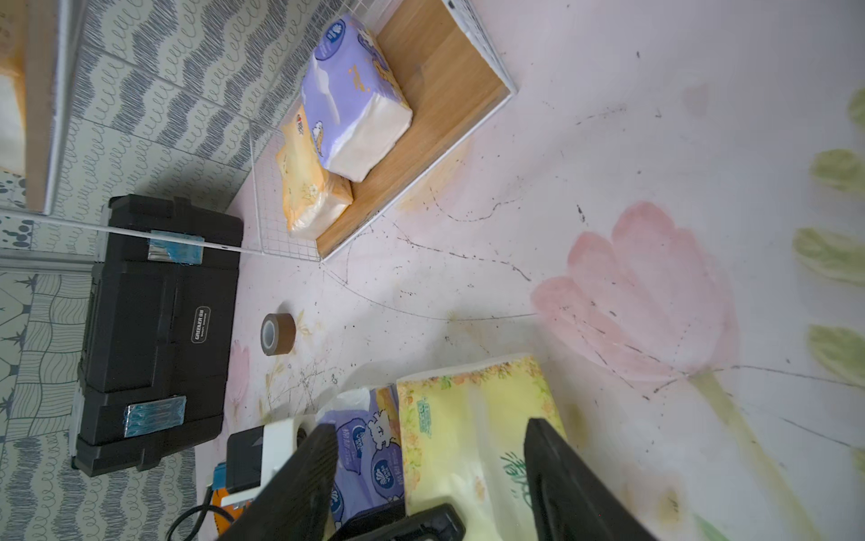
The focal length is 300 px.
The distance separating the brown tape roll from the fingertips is 0.397m.
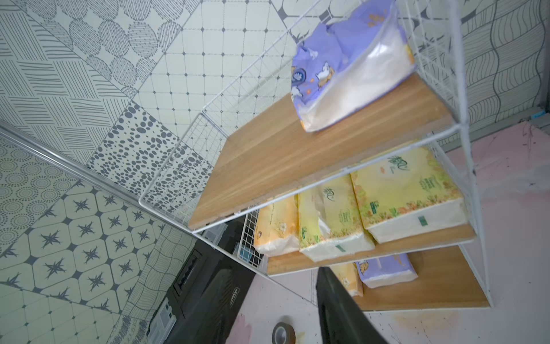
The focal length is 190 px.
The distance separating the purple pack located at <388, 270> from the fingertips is 0.392m.
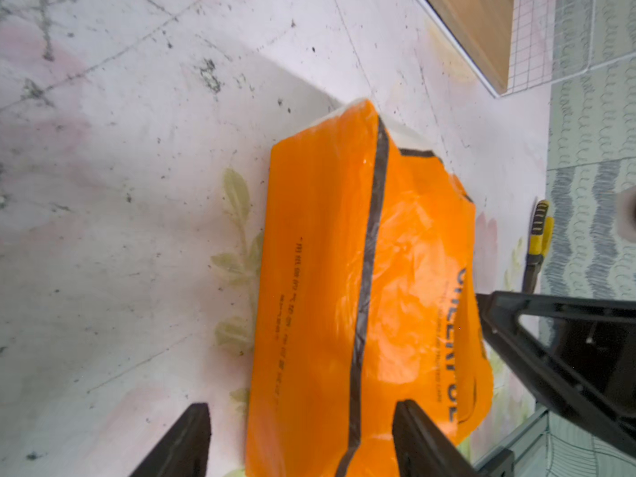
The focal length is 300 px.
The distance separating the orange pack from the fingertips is 0.034m.
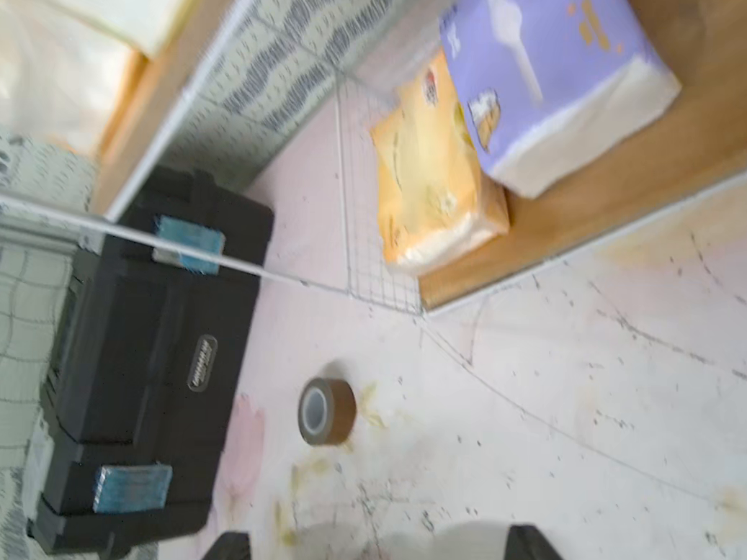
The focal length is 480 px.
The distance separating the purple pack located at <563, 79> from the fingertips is 0.239m.
